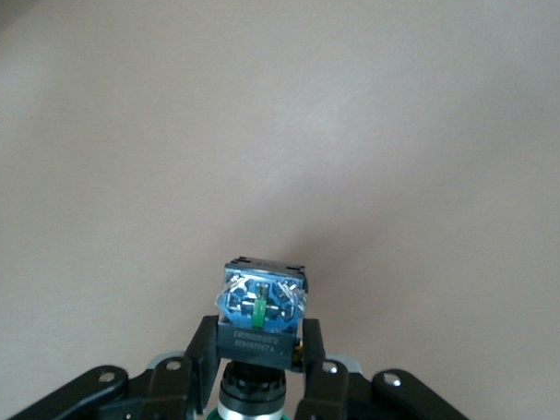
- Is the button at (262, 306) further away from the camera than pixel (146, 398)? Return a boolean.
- true
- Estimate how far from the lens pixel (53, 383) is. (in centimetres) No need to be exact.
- Roughly 37 centimetres.
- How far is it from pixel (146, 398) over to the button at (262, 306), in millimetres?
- About 53 millimetres, straight-line.
